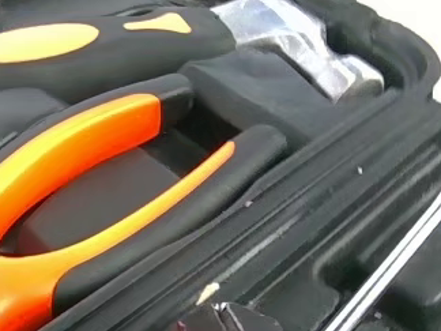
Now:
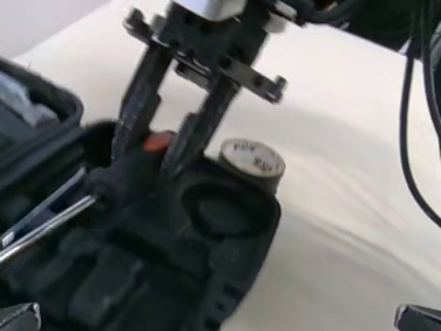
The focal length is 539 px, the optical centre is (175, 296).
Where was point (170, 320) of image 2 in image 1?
out of view
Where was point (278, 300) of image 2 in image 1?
out of view
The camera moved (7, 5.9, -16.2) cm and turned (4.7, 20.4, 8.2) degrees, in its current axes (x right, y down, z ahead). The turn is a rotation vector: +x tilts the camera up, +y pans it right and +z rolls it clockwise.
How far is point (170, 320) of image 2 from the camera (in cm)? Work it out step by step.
Same point in image 1: out of view, so can't triangulate
Depth by eye ≈ 25.8 cm
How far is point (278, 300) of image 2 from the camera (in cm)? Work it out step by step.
Same point in image 1: out of view, so can't triangulate
Depth by eye ≈ 30.4 cm
